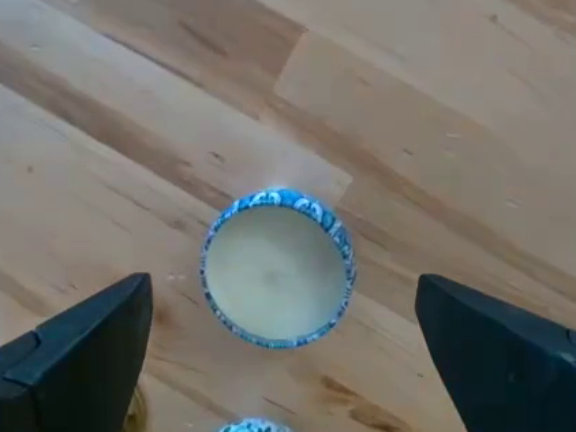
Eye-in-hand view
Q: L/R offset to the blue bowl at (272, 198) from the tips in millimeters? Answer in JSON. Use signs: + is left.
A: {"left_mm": 3}
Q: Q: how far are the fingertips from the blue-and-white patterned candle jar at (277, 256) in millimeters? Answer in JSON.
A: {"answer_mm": 64}
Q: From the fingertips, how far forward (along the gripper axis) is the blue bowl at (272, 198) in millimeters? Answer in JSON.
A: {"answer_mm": 65}
